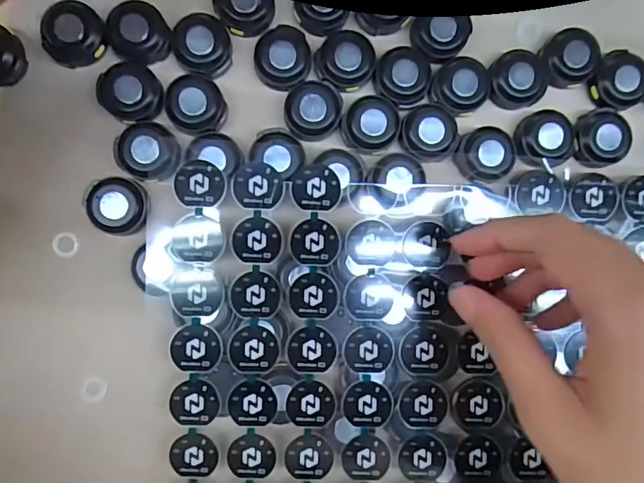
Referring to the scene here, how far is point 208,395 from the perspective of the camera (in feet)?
0.762

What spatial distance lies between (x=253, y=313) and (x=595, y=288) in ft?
0.492

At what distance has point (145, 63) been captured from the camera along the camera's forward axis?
0.239m

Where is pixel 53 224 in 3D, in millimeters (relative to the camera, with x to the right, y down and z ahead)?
(-138, -9, 239)

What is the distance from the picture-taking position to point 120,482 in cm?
23.8

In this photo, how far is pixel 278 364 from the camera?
0.771ft

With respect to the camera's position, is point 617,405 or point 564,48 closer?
point 617,405

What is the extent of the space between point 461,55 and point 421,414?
19.2cm

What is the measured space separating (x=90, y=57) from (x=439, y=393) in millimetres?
245

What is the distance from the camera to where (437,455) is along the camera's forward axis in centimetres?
23.8

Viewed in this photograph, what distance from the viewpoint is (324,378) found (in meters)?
0.236

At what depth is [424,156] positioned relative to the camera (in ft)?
0.806

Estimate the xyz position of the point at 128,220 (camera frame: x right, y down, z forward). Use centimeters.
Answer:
(-9.6, -1.1, 23.3)

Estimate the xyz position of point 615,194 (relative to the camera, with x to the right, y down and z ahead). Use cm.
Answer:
(15.4, -2.5, 24.5)

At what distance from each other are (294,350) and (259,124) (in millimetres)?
121

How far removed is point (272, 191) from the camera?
234 mm

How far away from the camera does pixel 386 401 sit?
23.8cm

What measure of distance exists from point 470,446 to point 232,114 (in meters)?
0.213

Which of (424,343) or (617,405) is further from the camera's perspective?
(424,343)

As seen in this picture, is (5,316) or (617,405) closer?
(617,405)

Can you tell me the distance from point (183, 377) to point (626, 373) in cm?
18.7
